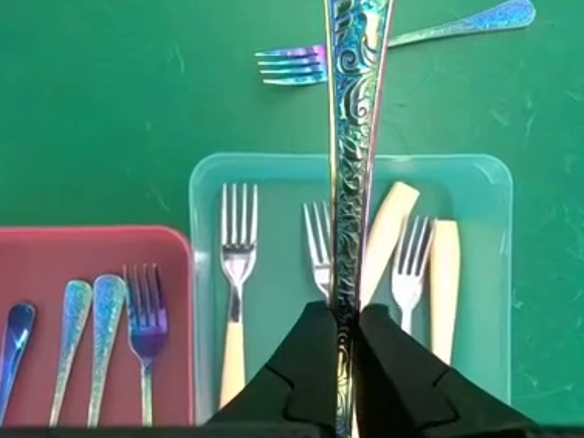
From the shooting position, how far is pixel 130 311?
333 mm

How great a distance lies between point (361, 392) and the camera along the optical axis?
0.084 meters

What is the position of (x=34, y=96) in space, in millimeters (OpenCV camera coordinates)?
(-171, -81, 334)

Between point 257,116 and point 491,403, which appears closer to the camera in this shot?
point 491,403

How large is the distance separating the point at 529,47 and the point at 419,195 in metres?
0.137

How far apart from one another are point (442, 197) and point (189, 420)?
0.235m

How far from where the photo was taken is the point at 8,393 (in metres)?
0.323

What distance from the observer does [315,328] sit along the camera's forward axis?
88 millimetres

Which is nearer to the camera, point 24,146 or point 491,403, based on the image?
point 491,403

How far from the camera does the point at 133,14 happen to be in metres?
0.342

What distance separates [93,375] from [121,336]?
31mm

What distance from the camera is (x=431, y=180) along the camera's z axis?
14.02 inches

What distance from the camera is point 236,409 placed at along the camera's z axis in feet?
0.200

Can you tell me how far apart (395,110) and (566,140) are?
13.0cm

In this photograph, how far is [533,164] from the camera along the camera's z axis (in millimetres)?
364

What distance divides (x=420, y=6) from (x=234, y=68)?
140 millimetres

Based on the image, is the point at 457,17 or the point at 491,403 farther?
the point at 457,17

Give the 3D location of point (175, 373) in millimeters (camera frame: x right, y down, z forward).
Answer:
(-79, 106, 335)

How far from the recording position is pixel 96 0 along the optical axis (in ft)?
1.115

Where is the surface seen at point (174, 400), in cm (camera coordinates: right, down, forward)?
(-8.0, 12.4, 33.4)

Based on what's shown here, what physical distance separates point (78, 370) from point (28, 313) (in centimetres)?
5.0
